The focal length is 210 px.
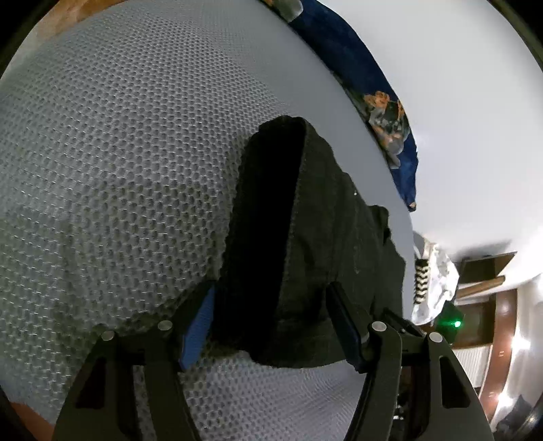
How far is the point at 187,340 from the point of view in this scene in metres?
0.07

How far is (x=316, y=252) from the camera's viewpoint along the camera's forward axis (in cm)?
11.1

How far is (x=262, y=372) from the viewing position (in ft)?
0.43

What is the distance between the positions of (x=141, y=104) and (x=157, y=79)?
0.090 feet

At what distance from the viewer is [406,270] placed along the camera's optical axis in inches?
23.88

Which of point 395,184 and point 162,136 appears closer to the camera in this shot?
point 162,136

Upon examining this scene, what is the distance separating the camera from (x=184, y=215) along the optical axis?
0.369 ft

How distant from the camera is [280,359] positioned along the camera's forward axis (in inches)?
3.76

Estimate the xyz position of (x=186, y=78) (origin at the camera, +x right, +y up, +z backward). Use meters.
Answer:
(-0.065, 0.115, -0.118)

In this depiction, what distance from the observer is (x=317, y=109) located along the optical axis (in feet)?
0.86

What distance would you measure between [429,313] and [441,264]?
384 mm

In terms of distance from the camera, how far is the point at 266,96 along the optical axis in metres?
0.18

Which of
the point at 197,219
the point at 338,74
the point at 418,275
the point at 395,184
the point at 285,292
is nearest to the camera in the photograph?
the point at 285,292

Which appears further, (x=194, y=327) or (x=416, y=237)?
(x=416, y=237)

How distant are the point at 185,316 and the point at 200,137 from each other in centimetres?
11.0

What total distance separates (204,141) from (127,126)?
54 millimetres

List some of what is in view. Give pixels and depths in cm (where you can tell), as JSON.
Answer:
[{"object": "pants", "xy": [291, 271], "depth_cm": 9.7}, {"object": "white wall", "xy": [457, 101]}, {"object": "white cloth", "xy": [437, 281], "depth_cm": 114.5}, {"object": "small green light", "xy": [456, 323]}]

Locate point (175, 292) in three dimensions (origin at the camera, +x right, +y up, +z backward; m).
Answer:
(-0.052, -0.034, -0.101)
